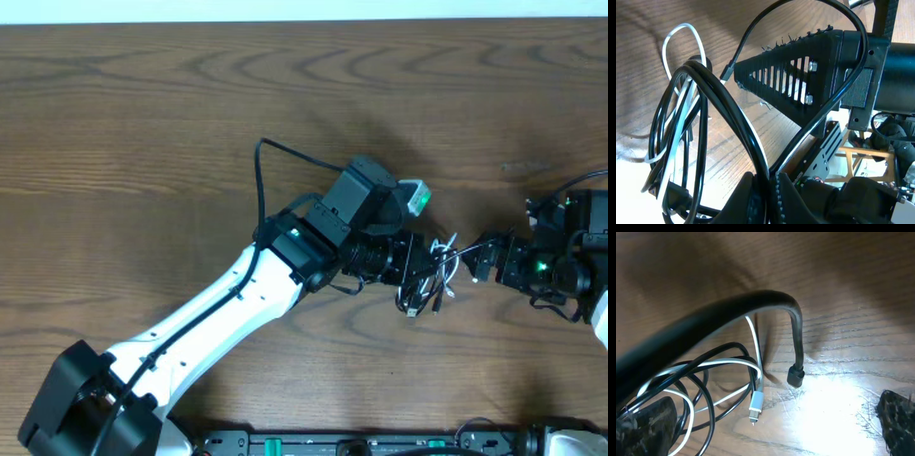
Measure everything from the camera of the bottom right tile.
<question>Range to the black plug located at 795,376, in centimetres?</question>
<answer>17.1 cm</answer>
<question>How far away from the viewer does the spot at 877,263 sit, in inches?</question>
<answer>5.3 in</answer>
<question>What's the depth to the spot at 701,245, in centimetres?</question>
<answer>19.5 cm</answer>
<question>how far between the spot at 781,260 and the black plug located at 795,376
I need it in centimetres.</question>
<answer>9.6 cm</answer>
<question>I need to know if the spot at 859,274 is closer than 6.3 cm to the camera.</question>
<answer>no</answer>
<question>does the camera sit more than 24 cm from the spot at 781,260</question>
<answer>no</answer>
